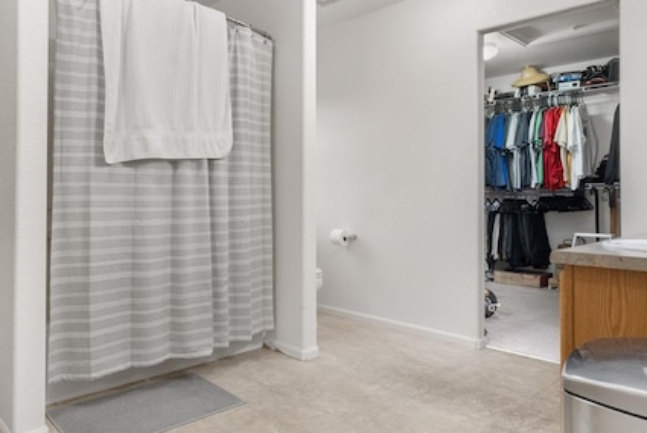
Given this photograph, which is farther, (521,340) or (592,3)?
(521,340)

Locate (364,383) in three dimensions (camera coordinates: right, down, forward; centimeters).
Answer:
(20, 85, 255)

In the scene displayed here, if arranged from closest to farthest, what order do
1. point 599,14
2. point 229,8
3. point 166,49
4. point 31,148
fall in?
point 31,148 < point 166,49 < point 229,8 < point 599,14

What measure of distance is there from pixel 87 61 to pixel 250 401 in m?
1.72

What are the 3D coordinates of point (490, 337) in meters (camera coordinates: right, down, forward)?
(1.10, 0.81, 3.44)

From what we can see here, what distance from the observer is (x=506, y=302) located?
180 inches

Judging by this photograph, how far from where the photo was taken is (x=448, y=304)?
333 centimetres

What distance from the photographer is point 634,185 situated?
2648 millimetres

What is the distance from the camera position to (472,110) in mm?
3162

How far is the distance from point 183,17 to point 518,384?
2518 millimetres

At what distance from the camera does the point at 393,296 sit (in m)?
3.60

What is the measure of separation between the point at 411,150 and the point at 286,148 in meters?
1.02

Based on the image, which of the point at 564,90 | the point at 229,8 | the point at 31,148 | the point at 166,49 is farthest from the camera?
the point at 564,90

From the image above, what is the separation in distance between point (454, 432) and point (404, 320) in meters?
1.48

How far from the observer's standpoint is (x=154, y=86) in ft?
7.22

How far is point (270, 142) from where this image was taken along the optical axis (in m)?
2.92

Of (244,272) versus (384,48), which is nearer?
(244,272)

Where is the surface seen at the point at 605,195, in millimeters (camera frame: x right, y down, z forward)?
(2760, -220, 5144)

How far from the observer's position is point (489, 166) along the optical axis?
16.6 ft

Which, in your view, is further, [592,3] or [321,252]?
[321,252]

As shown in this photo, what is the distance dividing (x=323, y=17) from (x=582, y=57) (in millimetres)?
2876

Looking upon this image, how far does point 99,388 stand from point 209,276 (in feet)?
2.45

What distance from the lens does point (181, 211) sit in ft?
7.85
